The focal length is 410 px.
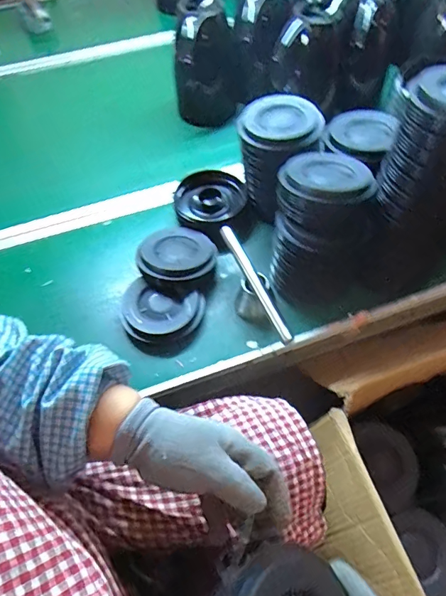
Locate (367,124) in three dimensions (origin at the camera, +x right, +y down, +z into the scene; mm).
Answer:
(229, -274, 655)

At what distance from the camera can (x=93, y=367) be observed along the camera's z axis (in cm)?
31.9

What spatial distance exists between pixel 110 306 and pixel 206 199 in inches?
9.58

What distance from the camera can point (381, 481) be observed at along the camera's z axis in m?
0.64

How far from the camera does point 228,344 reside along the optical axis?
58.9 cm

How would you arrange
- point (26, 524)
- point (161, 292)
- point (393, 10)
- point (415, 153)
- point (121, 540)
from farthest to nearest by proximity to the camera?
point (393, 10), point (161, 292), point (415, 153), point (121, 540), point (26, 524)

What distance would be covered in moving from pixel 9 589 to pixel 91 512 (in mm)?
169

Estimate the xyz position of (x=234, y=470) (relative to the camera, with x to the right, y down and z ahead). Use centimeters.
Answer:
(0.8, 12.7, 30.4)

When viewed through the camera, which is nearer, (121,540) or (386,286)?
(121,540)

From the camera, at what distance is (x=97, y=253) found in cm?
68.7

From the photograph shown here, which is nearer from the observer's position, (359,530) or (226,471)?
(226,471)

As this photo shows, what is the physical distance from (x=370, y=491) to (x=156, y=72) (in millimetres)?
873

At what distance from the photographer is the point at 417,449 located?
2.128ft

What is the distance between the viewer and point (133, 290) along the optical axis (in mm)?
623

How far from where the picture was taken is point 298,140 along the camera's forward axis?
593 millimetres

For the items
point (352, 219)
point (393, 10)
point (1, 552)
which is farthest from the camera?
point (393, 10)

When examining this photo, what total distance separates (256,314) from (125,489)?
1.012 feet

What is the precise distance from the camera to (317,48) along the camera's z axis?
77.1cm

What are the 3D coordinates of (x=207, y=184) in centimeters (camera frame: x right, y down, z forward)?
(-2.6, -19.3, 70.4)

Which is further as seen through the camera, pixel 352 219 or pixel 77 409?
pixel 352 219

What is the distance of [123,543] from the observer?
1.249 ft

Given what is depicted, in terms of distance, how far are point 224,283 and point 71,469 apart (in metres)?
0.39

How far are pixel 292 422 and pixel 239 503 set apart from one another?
0.15 meters
